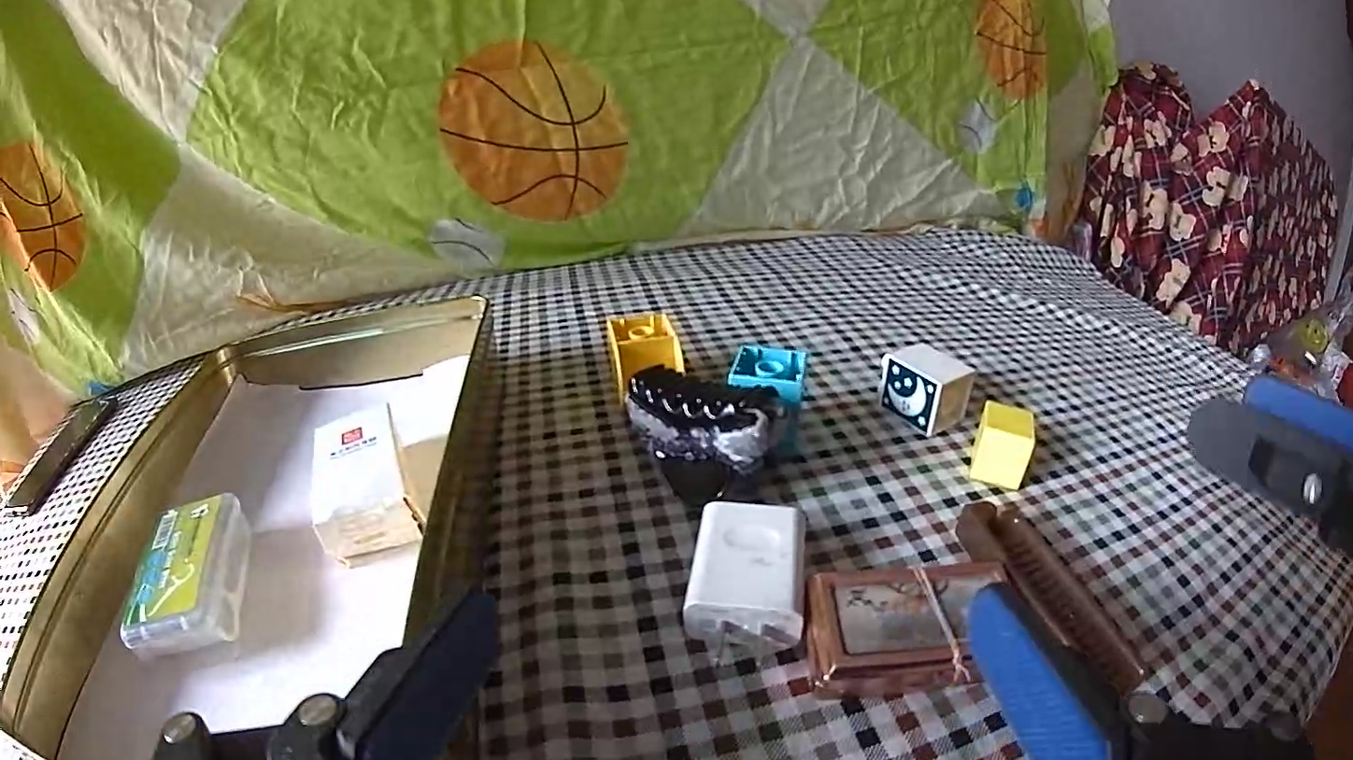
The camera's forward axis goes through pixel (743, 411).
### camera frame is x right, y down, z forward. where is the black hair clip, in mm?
-11, -1, 222

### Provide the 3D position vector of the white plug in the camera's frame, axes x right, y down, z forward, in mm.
5, 48, 178

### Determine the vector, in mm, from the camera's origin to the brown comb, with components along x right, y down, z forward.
118, 58, 183

